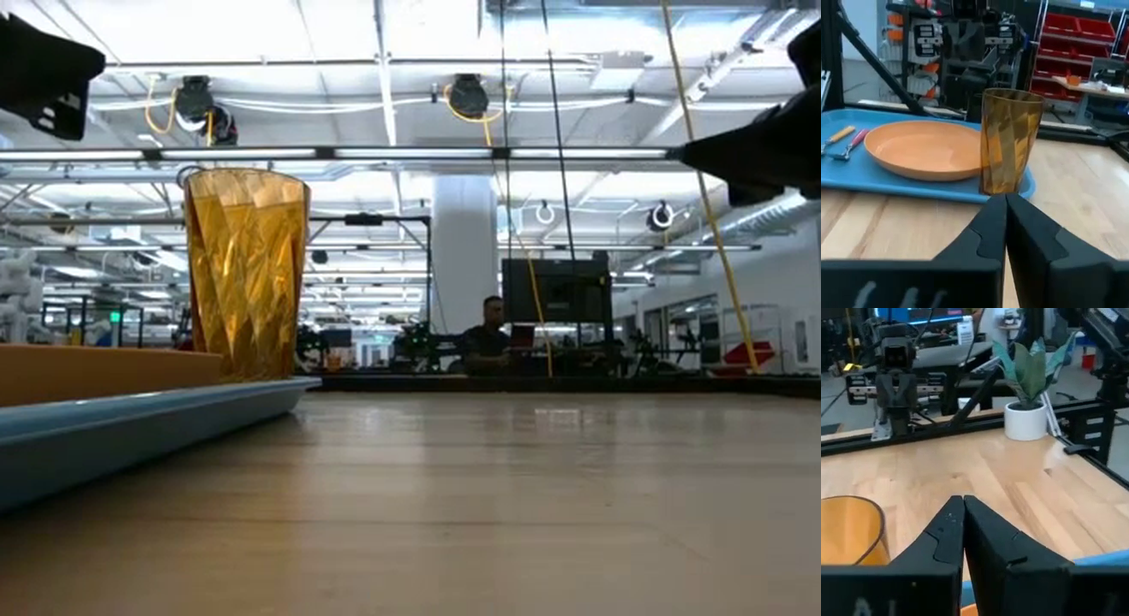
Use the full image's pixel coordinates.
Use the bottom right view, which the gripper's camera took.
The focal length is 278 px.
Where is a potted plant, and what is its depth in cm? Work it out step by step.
Pixel: (1026, 410)
Endpoints: (1034, 341), (1044, 435)
Apparent size = sqrt((1044 - 1034)**2 + (435 - 341)**2) = 95 px
Actual size ~ 21.5 cm
Distance from the camera = focal length * actual size / apparent size = 278 * 21.5 / 95 = 62.9 cm
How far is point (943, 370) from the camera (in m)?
1.007
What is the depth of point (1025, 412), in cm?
63.6
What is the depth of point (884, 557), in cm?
18.2
